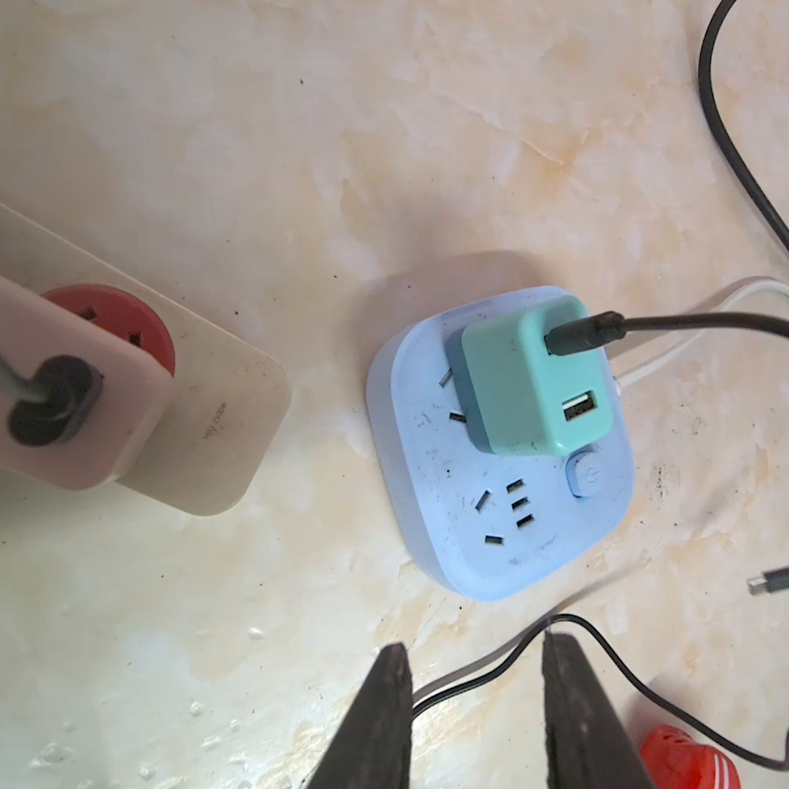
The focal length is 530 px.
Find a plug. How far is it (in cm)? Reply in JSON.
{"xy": [94, 442], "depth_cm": 9.1}
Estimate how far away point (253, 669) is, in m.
0.170
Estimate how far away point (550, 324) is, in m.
0.146
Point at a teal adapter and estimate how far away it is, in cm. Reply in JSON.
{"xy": [536, 400], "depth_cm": 14.4}
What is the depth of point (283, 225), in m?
0.189
